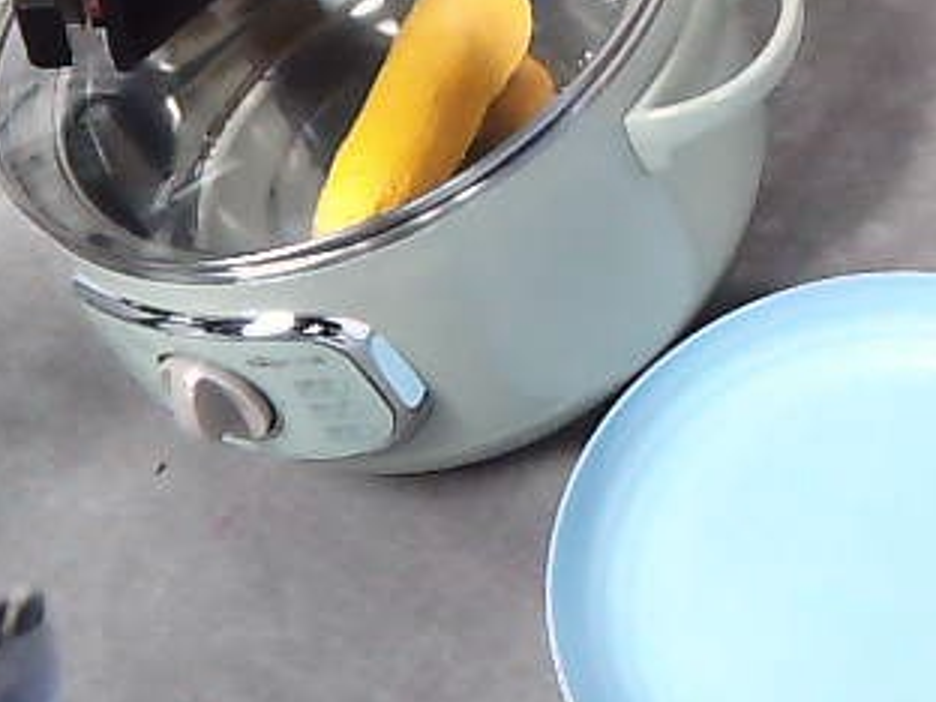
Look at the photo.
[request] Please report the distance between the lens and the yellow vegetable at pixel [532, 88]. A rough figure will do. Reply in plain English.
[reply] Roughly 20 in.
